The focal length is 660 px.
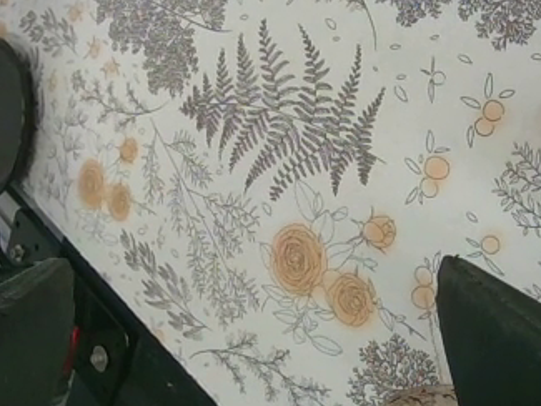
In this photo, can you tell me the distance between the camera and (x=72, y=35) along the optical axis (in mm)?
527

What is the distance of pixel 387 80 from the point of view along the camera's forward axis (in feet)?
1.059

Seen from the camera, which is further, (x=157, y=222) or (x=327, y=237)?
(x=157, y=222)

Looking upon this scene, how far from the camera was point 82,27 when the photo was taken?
1.695 ft

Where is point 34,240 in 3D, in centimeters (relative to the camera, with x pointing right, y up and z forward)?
(-20.3, -3.2, 55.8)

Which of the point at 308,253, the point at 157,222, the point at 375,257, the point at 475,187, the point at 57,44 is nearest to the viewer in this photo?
the point at 475,187

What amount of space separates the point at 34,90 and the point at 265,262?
31.1 cm

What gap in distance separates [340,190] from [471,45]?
0.098m

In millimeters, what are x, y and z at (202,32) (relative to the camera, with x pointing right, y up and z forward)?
(-44, 110, 417)

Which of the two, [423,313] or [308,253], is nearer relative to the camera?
[423,313]

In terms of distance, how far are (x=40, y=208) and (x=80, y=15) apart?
17.0cm

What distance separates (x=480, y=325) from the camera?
12.1 centimetres

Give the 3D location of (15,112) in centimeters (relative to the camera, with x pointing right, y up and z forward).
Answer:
(-22.4, 8.0, 56.8)

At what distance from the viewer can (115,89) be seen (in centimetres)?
48.5

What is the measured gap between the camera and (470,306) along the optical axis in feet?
0.414

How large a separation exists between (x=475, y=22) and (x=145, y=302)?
28.8 cm

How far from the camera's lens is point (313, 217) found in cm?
35.5

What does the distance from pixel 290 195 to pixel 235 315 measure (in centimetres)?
8.5

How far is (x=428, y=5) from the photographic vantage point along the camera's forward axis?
12.07 inches

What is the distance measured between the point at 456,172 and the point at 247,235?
139 mm

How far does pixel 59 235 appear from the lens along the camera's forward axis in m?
0.546

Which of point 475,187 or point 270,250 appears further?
point 270,250

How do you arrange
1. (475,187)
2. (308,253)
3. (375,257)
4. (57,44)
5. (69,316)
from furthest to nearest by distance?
(57,44), (308,253), (375,257), (475,187), (69,316)
